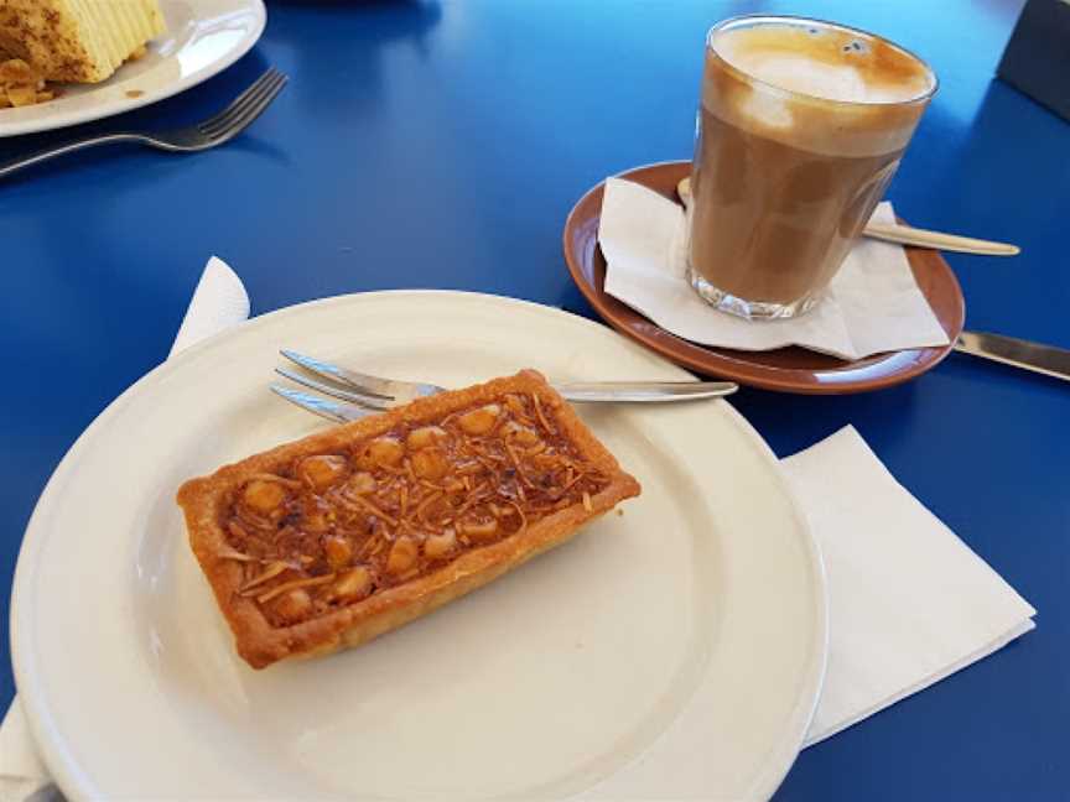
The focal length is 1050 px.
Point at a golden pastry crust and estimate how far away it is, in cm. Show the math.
Position in the image: (396, 593)
Edges: (214, 586), (608, 452)
Apparent size = √((608 - 214)² + (586 - 452)²) = 416 px
Actual size ≈ 11.3 cm
Depth = focal length · actual size / apparent size = 1050 · 11.3 / 416 = 28.5 cm
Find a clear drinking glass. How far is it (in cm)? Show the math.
Position in the image: (793, 155)
Edges: (733, 313), (842, 26)
Apparent size = √((842 - 733)² + (313 - 26)²) = 307 px
Actual size ≈ 10.7 cm
Depth = focal length · actual size / apparent size = 1050 · 10.7 / 307 = 36.6 cm
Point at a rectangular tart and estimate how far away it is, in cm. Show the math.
Position in the image: (393, 515)
Edges: (207, 578), (601, 444)
Apparent size = √((601 - 207)² + (578 - 444)²) = 416 px
Actual size ≈ 11.5 cm
Depth = focal length · actual size / apparent size = 1050 · 11.5 / 416 = 29.0 cm
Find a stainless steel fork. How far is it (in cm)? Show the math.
Position in the image: (409, 390)
Edges: (271, 386), (732, 390)
Apparent size = √((732 - 271)² + (390 - 386)²) = 461 px
Actual size ≈ 14.7 cm
Depth = focal length · actual size / apparent size = 1050 · 14.7 / 461 = 33.5 cm
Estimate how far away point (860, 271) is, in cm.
41.2
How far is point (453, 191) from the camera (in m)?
0.46
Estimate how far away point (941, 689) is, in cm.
29.0
